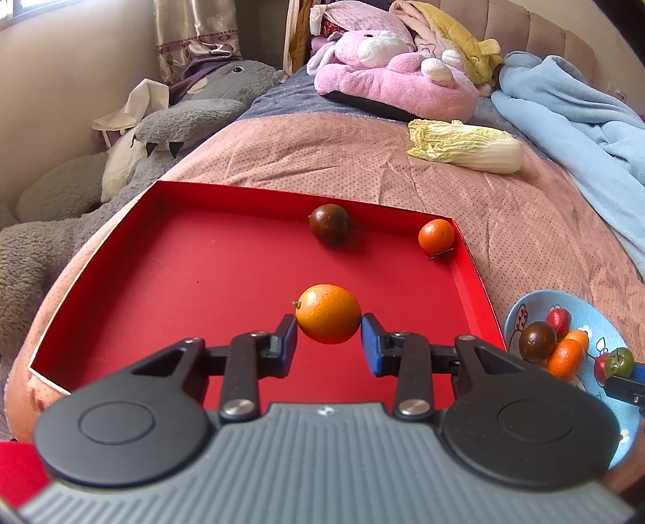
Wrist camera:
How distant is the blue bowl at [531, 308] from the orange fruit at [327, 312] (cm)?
~23.3 centimeters

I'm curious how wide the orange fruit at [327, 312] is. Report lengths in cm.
~3.3 centimeters

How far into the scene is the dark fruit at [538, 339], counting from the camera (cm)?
~20.4 centimeters

